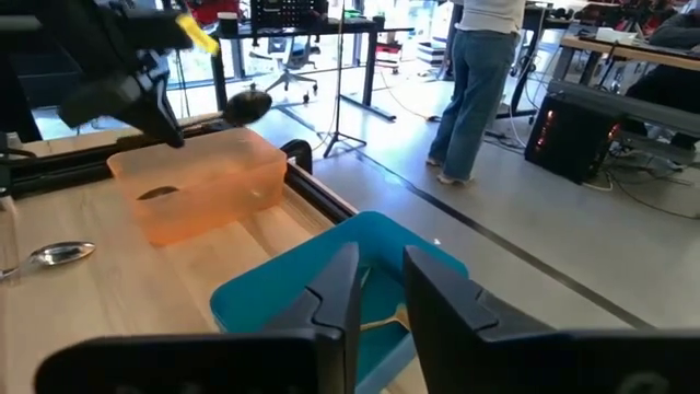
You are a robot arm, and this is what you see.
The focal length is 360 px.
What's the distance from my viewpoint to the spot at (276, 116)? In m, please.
Roughly 3.018 m from the viewpoint.
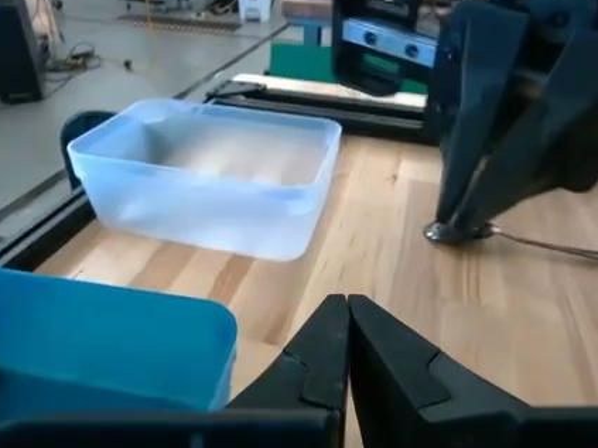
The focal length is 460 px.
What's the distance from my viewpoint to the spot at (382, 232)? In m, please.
Roughly 0.375 m from the viewpoint.
